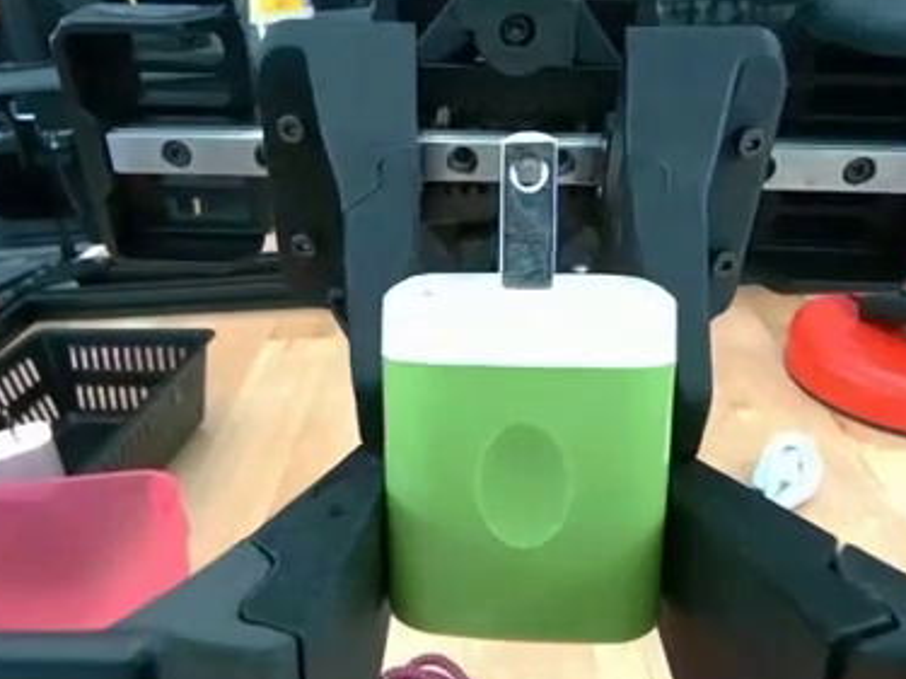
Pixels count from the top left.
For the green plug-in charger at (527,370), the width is 3 cm.
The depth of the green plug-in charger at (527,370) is 8 cm.
